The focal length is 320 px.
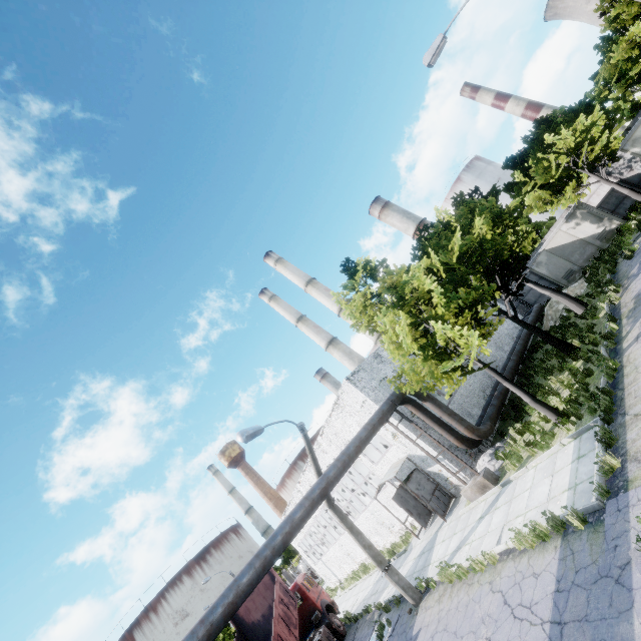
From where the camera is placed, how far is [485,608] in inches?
324

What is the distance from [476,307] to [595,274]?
14155 millimetres

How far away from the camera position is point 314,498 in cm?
1095

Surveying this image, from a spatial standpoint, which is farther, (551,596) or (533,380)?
(533,380)

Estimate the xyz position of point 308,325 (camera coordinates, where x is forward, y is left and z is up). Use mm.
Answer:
(48344, 1737, -680)

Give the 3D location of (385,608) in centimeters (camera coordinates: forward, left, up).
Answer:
(1421, -286, -1277)

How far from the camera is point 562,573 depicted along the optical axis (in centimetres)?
670

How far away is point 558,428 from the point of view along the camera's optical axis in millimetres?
11188

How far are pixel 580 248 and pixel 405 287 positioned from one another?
19.5m

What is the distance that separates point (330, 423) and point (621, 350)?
14.8 m

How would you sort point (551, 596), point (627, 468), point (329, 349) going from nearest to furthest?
point (551, 596) < point (627, 468) < point (329, 349)

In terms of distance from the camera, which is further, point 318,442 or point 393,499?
point 318,442

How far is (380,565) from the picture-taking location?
12500 millimetres

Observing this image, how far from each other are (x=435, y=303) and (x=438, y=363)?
2353 millimetres

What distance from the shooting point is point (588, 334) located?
44.2 ft

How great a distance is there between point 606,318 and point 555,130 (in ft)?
50.8

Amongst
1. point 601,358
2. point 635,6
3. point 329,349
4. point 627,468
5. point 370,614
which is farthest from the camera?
point 329,349

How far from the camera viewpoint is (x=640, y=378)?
8.80 meters

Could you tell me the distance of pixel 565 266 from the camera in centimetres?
2461

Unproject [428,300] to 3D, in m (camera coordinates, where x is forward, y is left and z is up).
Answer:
(12.62, -4.24, 0.77)

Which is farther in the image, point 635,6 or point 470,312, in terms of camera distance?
point 635,6

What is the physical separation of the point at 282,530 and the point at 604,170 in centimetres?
2752

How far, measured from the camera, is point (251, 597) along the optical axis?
17.2 m
